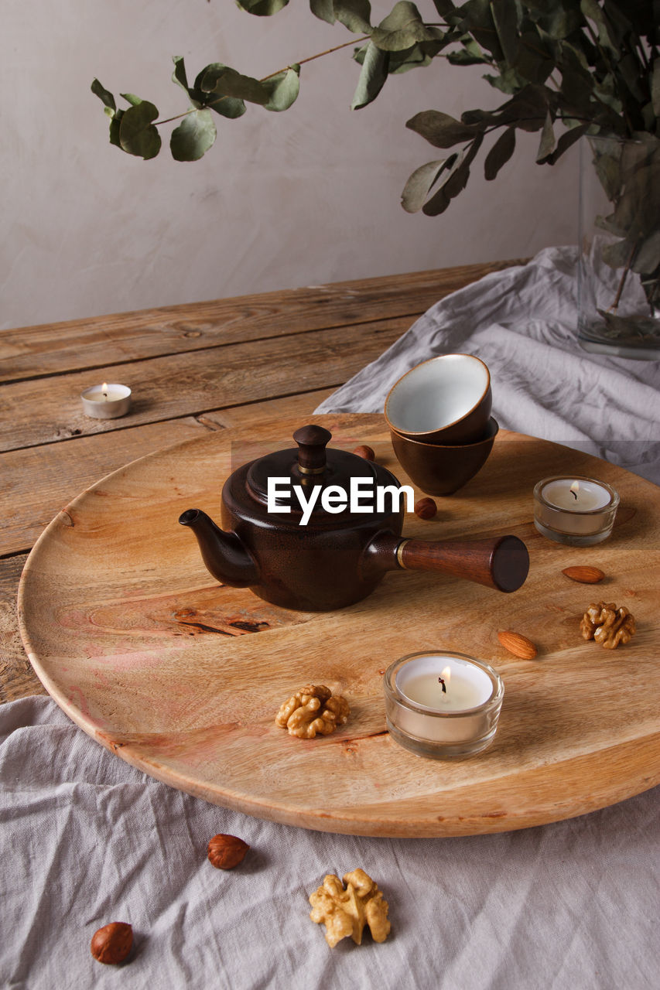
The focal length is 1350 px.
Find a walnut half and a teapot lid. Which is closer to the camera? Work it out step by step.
Walnut half: at (350, 908), depth ≈ 53.5 cm
Teapot lid: at (312, 469), depth ≈ 65.2 cm
Depths: 53.5 < 65.2
Closer: walnut half
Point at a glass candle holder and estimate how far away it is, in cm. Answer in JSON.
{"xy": [442, 704], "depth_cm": 58.8}
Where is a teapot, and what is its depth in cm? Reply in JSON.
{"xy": [330, 533], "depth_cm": 64.2}
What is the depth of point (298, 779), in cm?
56.5
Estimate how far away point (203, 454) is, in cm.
83.4
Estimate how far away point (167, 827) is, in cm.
58.4
